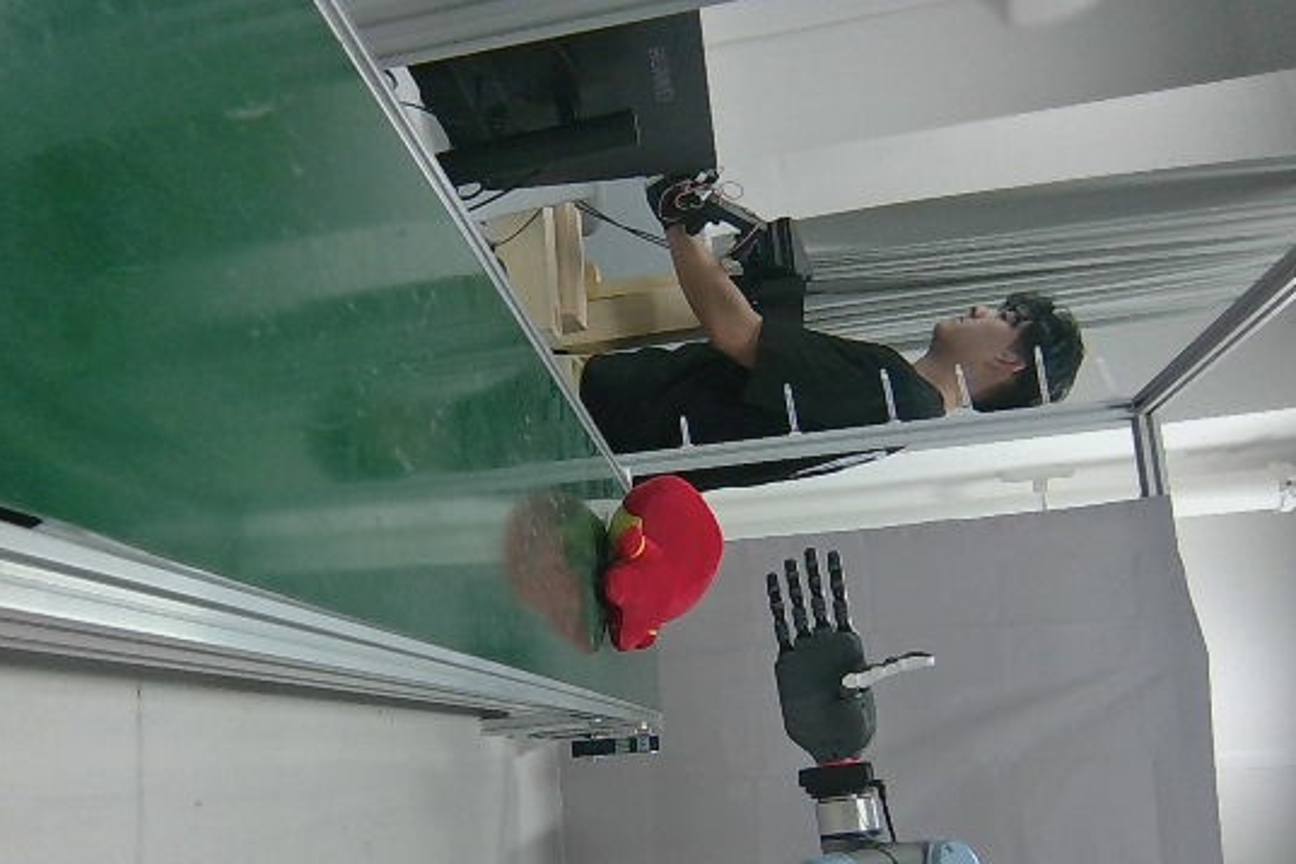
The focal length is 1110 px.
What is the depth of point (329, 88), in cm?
45.2
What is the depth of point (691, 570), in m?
1.114
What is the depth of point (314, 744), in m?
0.867
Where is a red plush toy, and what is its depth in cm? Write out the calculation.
Pixel: (662, 585)
Edge pixels: (610, 524), (691, 604)
Size in pixels = √((691 - 610)² + (604 - 524)²) = 114 px
Actual size ≈ 11.5 cm
Distance from the camera = focal length × actual size / size in pixels = 1110 × 11.5 / 114 = 112.0 cm
